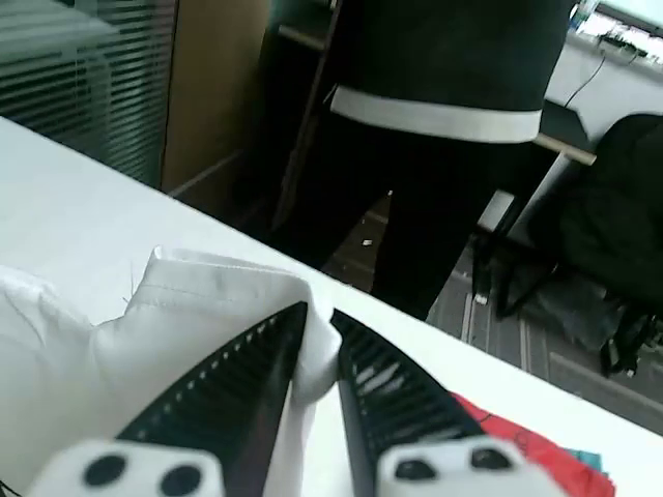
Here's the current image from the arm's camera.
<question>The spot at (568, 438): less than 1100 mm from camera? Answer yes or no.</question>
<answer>Yes</answer>
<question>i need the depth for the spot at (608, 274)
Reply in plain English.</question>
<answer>I'd estimate 1735 mm.</answer>
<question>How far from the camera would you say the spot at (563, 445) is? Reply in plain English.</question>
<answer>Approximately 515 mm.</answer>
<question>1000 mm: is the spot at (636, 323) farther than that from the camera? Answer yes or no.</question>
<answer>Yes</answer>
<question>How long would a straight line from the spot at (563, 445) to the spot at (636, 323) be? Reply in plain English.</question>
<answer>Approximately 1671 mm.</answer>
